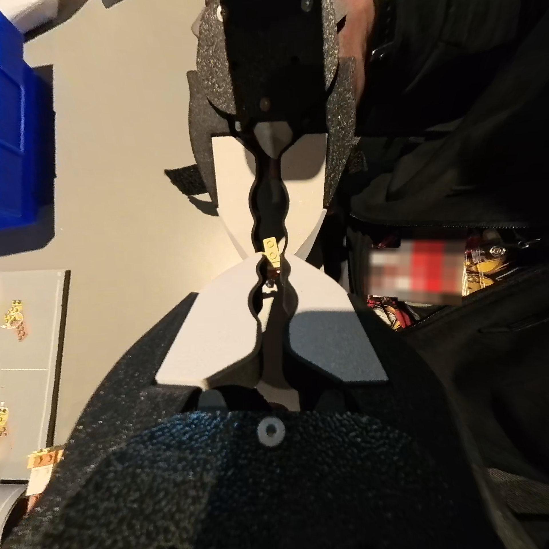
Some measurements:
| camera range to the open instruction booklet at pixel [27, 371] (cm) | 21.2 |
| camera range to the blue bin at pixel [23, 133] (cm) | 22.2 |
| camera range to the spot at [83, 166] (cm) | 24.3 |
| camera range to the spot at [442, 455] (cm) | 4.9 |
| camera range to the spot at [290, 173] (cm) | 13.5 |
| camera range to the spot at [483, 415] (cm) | 22.1 |
